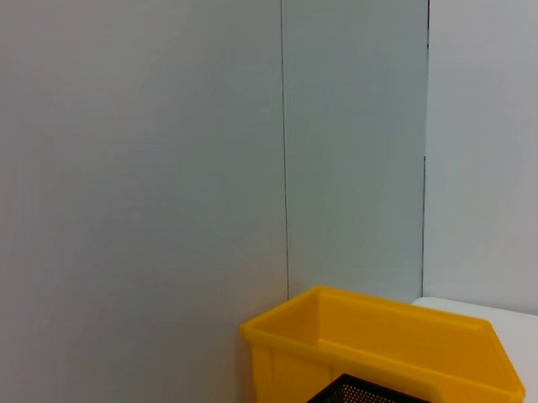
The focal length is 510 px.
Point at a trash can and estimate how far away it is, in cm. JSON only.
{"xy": [378, 337], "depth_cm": 53.1}
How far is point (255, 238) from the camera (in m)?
0.50
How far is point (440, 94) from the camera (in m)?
0.80
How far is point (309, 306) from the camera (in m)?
0.56
